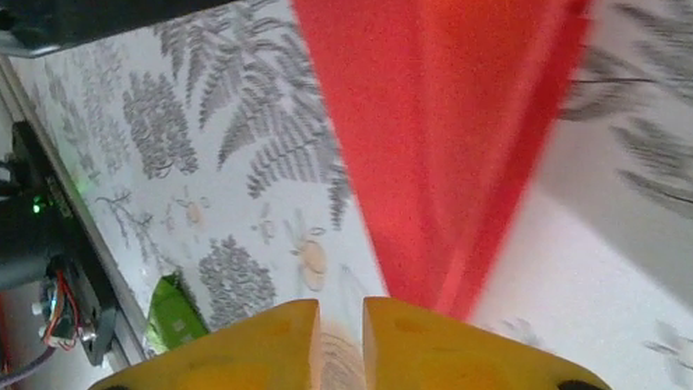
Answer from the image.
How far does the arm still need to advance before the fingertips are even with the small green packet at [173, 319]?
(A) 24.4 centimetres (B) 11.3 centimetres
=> (B)
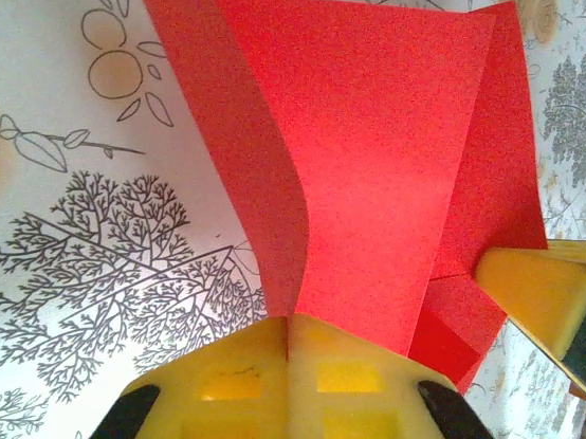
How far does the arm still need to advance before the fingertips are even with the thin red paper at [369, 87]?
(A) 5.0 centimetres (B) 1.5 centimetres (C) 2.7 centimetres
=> (A)
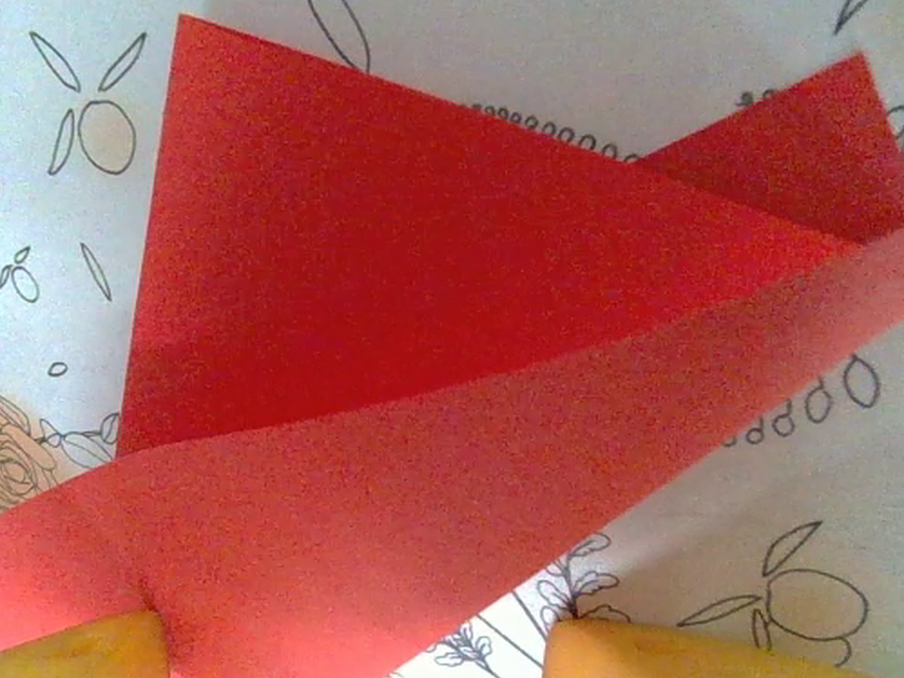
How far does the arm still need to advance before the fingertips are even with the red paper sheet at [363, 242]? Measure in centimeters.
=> 0.7 centimetres
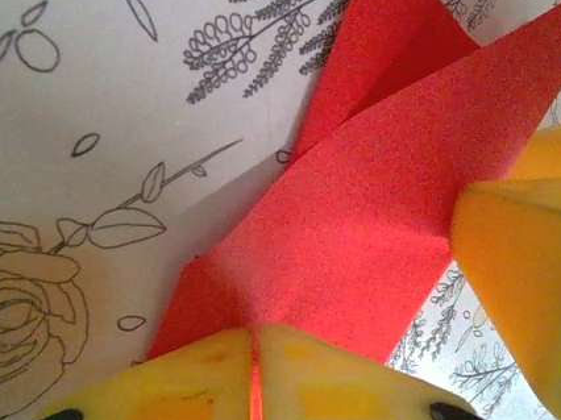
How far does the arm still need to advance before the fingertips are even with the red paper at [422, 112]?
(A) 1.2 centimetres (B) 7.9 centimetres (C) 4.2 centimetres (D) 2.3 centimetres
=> (D)
